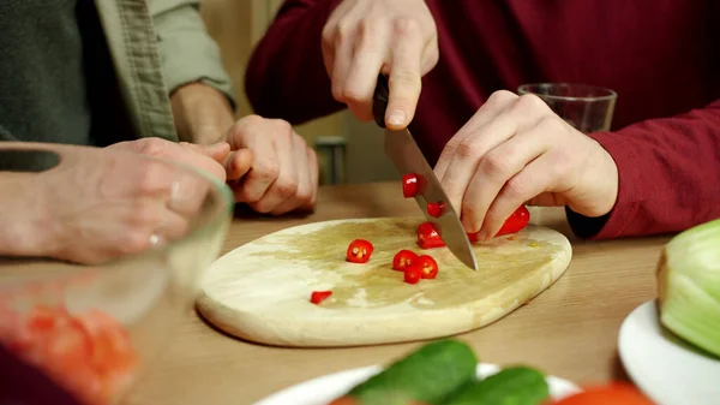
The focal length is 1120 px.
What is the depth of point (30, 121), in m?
1.210
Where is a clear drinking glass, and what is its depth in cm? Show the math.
Pixel: (577, 103)
Opposite edges: (521, 85), (611, 114)
Span in the image = sqrt((611 - 521)^2 + (114 - 85)^2) = 95 px
Physical span: about 9.4 cm
Distance = focal length * physical span / span in the image = 1120 * 9.4 / 95 = 110.8 cm
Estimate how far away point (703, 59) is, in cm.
128.3
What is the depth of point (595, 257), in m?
0.975
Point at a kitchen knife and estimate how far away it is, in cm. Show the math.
Pixel: (425, 178)
Opposite edges: (375, 91), (473, 269)
Span in the image = sqrt((473 - 375)^2 + (269 - 91)^2) = 203 px
Physical span: about 17.6 cm
Distance = focal length * physical span / span in the image = 1120 * 17.6 / 203 = 97.1 cm
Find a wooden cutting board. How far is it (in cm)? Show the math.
Pixel: (373, 286)
Opposite edges: (197, 301), (564, 268)
Span in the image = sqrt((564 - 197)^2 + (301 - 268)^2) = 368 px
Physical span: about 28.6 cm
Distance = focal length * physical span / span in the image = 1120 * 28.6 / 368 = 87.0 cm
